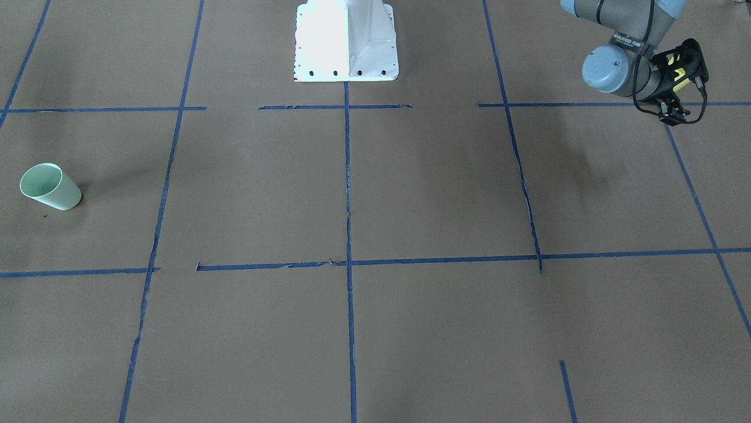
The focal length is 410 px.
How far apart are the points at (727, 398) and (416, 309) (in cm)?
59.8
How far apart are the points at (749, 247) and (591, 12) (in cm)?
62.1
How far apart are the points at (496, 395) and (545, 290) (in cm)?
23.2
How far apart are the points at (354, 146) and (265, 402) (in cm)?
56.4
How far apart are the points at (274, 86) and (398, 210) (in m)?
0.451
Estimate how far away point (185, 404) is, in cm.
71.9
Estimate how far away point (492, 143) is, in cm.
97.3
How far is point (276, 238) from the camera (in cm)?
84.9
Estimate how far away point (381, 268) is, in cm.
83.5
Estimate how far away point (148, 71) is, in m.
1.014
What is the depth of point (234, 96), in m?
0.997
